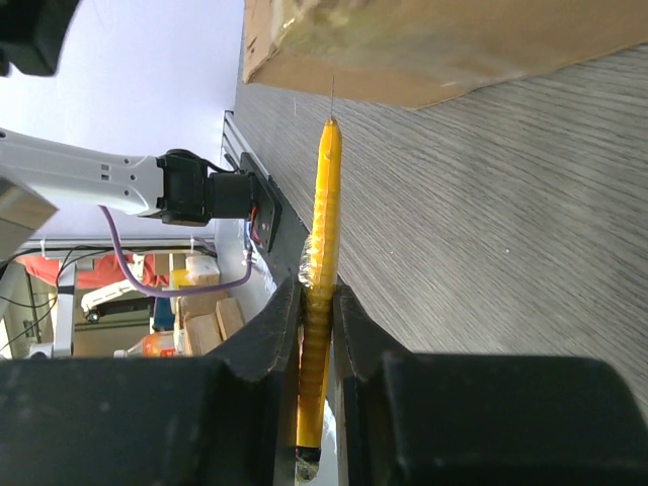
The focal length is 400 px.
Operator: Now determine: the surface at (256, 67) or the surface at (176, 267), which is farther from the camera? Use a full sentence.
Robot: Depth comparison of the surface at (256, 67) and the surface at (176, 267): the farther is the surface at (176, 267).
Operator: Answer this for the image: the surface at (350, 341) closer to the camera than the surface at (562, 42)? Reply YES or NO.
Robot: YES
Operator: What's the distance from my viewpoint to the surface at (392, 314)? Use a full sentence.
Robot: Seen from the camera, the surface at (392, 314) lies at a depth of 10.5 inches.
